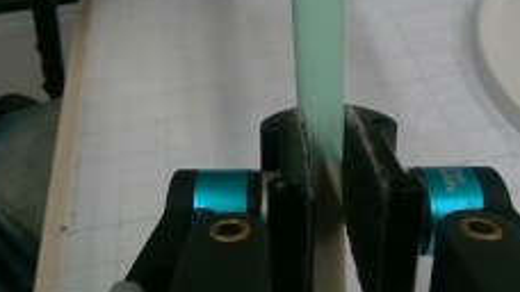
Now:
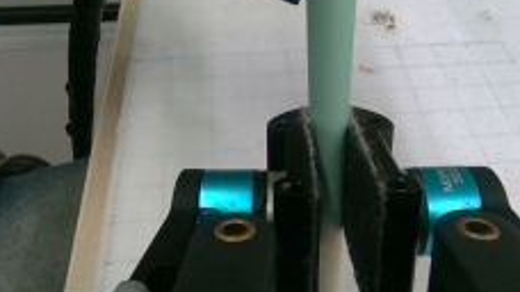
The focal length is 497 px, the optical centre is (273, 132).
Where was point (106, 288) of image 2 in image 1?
[82, 152]
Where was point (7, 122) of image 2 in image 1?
hidden
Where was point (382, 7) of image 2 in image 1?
out of view
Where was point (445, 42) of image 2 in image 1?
out of view
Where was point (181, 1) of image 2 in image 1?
out of view
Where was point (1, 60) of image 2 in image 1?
out of view
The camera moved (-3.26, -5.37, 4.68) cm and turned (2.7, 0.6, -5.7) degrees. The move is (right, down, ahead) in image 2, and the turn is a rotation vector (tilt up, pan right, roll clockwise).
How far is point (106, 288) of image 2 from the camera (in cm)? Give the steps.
In image 1: (82, 152)
Lens distortion: small
With the camera's turn undone = (82, 152) rotated by (-2.7, -0.6, 5.7) degrees = (73, 156)
Shift in y = 156 - 288 = -132 px
Pixels from centre = 156 - 132 = 24 px
Depth = (focal length * move down - pixels from centre * move ahead) / shift = (497 * (-5.37) - 24 * 4.68) / (-132) = (-2668.89 - 112.32) / (-132) = -2781.21 / (-132) = 21.1 cm
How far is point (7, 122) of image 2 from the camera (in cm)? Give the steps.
In image 1: hidden, so can't triangulate
Depth ~ 117.4 cm
